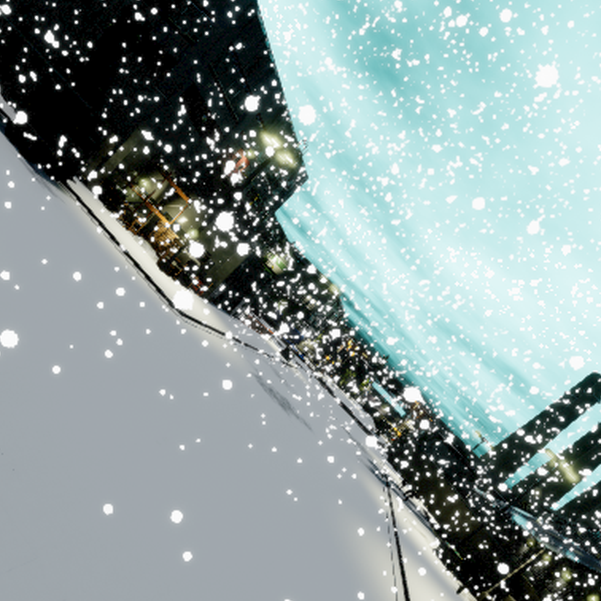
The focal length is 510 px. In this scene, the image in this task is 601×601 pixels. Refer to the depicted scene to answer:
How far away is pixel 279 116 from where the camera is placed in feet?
145

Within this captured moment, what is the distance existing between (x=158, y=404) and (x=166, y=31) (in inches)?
1125

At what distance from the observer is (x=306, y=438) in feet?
92.3

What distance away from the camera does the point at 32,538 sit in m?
5.23

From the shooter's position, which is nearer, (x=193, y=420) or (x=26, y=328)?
(x=26, y=328)

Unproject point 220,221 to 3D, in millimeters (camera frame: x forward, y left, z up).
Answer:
(5173, 834, 745)

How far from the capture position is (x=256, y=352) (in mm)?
41358

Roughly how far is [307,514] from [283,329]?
28.0ft

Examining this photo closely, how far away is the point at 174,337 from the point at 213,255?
1913 centimetres

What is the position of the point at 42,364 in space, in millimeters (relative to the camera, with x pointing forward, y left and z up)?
(8891, 4879, -1217)

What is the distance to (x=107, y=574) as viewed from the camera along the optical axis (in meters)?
5.82

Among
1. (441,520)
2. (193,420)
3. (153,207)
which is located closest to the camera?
(193,420)

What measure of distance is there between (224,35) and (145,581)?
33.0 meters

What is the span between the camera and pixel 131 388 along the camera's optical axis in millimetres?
11740

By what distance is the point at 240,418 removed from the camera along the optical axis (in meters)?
18.8

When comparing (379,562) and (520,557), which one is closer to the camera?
(379,562)

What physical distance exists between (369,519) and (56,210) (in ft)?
66.9

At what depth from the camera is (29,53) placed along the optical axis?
82.5ft

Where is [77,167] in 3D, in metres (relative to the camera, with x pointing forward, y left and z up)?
(24.47, 10.92, 6.29)

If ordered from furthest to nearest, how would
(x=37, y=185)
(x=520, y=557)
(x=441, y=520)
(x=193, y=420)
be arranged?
(x=520, y=557), (x=441, y=520), (x=37, y=185), (x=193, y=420)

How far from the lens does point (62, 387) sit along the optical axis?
29.1ft

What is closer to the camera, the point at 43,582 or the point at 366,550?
the point at 43,582

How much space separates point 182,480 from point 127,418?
1.75m
